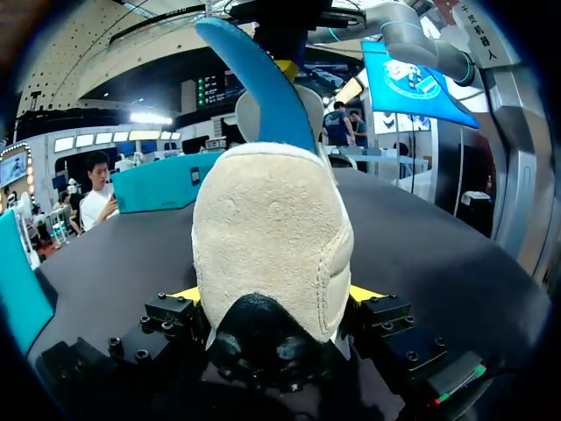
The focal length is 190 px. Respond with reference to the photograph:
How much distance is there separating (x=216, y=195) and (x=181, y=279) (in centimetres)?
15.6

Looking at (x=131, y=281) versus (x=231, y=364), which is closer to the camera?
(x=231, y=364)

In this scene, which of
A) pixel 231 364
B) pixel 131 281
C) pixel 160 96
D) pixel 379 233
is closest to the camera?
pixel 231 364

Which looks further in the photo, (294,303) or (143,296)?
(143,296)

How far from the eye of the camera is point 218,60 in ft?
13.800

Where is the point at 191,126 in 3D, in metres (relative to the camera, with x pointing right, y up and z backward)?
(-3.191, 3.231, -5.719)

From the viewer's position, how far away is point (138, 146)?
170.66 inches

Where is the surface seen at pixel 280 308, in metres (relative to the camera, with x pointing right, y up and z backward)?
(0.001, -0.035, -0.063)

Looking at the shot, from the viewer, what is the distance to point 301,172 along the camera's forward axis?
0.071m

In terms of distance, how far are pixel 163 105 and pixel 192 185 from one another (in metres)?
6.830

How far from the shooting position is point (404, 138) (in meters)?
2.885

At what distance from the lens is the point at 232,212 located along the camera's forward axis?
72 millimetres

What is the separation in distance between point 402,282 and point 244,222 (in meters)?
0.166

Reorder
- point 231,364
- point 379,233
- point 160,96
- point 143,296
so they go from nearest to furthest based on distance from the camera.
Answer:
1. point 231,364
2. point 143,296
3. point 379,233
4. point 160,96

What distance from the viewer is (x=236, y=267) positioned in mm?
69

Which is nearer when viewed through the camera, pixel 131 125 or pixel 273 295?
pixel 273 295

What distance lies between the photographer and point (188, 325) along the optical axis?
0.062 m

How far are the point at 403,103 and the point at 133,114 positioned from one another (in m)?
6.710

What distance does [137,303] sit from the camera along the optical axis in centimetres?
13.4

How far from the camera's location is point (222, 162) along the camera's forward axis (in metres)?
0.075

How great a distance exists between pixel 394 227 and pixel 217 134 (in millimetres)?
6655

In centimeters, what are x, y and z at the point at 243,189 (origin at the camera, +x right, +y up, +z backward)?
(-1.4, 1.0, -7.1)

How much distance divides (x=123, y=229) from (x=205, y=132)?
6.626 metres
